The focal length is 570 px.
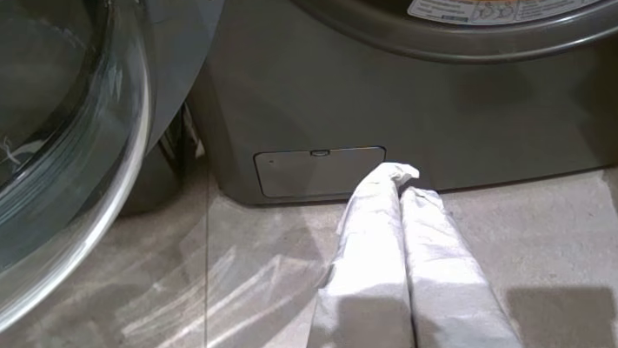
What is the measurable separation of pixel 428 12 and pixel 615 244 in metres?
0.477

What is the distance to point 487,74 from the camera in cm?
61.9

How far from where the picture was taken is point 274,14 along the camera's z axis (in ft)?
1.702

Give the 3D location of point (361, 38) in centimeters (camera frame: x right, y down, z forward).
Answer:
(5.0, -12.5, 53.9)

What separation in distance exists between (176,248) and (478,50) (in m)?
0.510

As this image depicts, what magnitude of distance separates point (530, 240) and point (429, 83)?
0.333 metres

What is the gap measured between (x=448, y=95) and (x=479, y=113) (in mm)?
63

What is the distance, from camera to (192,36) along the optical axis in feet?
1.330

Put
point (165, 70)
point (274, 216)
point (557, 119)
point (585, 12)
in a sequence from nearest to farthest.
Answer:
point (165, 70), point (585, 12), point (557, 119), point (274, 216)

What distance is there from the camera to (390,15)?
1.835 ft

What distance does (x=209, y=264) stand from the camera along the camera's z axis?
82.1 cm

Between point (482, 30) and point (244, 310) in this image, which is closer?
point (482, 30)

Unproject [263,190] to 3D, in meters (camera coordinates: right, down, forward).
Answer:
(-0.062, 0.024, 0.804)

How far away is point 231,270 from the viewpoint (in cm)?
81.3

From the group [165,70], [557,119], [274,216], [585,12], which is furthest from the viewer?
[274,216]

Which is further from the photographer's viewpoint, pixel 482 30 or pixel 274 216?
pixel 274 216

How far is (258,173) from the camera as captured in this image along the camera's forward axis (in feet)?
2.508

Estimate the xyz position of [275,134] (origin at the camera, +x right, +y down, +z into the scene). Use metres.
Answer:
(-0.039, -0.046, 0.684)

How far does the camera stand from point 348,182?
78.8 centimetres

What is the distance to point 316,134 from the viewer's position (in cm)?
68.7

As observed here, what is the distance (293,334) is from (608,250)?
0.472 metres

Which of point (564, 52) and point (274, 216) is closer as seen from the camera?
point (564, 52)

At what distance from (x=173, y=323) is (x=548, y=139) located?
574 mm
